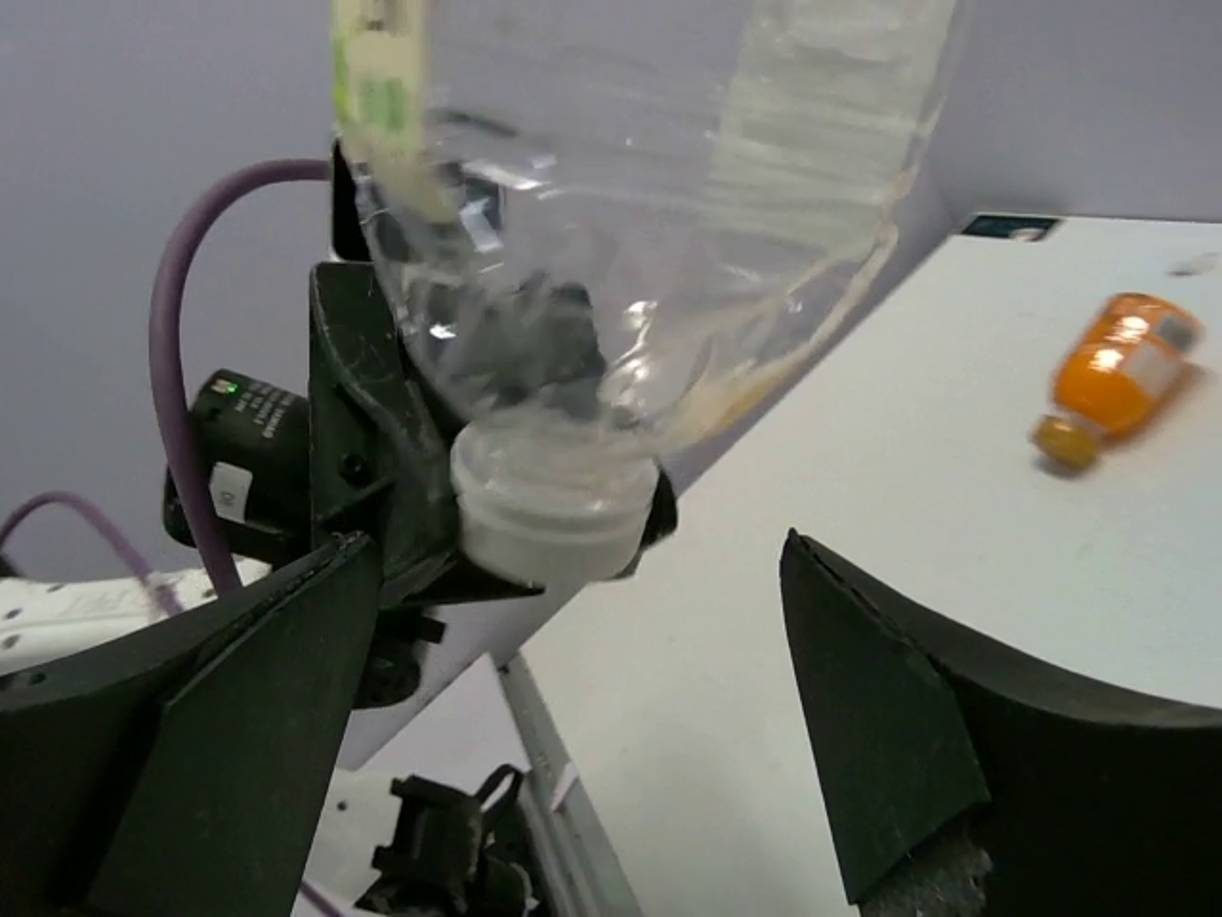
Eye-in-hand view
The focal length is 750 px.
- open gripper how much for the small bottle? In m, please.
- Probably around 0.064 metres.
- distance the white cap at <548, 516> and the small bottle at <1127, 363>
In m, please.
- The distance is about 0.518 metres.
